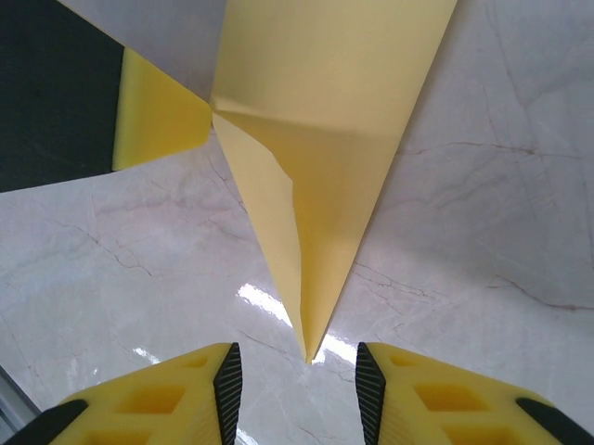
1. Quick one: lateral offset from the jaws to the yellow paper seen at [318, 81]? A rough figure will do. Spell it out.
Nine millimetres right.
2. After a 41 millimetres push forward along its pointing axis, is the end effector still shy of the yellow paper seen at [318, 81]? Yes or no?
Yes.
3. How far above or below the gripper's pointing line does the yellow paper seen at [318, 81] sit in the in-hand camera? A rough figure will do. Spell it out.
Fifty-nine millimetres up.
